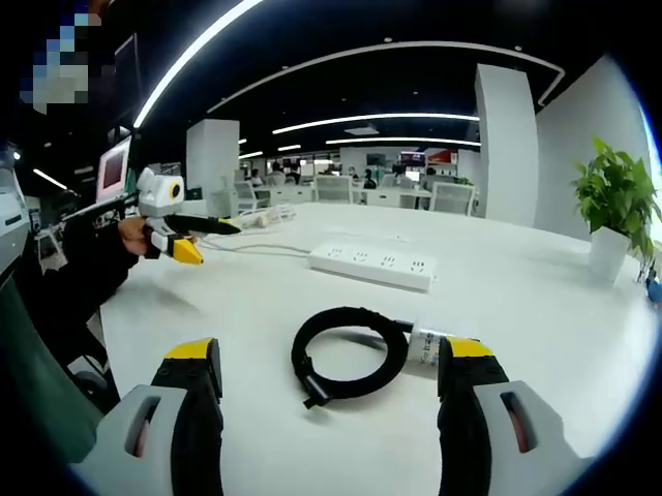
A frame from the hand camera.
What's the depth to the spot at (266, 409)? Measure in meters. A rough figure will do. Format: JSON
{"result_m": 0.11}
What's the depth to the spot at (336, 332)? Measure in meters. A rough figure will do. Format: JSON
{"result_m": 0.21}
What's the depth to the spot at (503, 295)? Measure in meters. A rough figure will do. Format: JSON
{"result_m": 0.27}
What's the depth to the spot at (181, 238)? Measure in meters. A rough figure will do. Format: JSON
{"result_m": 0.26}
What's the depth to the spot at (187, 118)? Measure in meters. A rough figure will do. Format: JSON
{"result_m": 3.60}
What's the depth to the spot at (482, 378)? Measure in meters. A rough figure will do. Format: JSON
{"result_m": 0.06}
